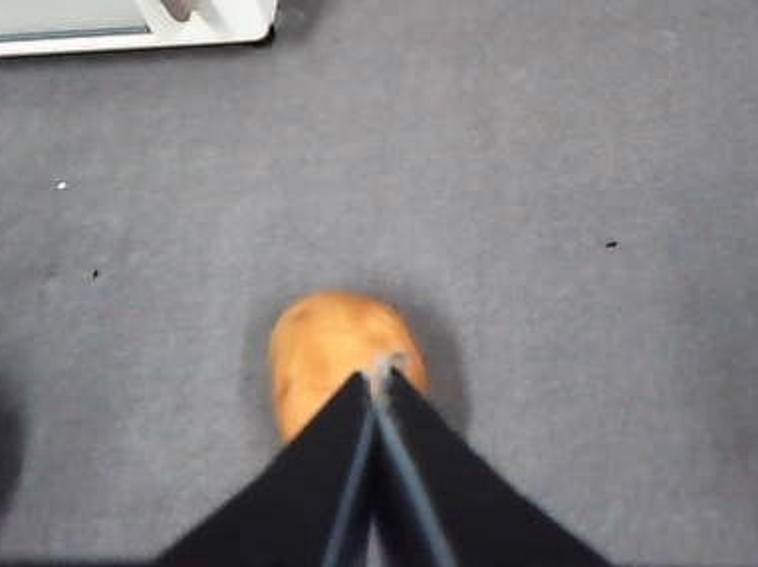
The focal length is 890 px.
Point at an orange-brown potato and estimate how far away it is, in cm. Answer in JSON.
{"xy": [330, 336], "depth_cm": 34.3}
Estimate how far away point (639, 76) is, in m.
0.447
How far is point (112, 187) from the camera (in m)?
0.470
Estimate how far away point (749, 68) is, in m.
0.437
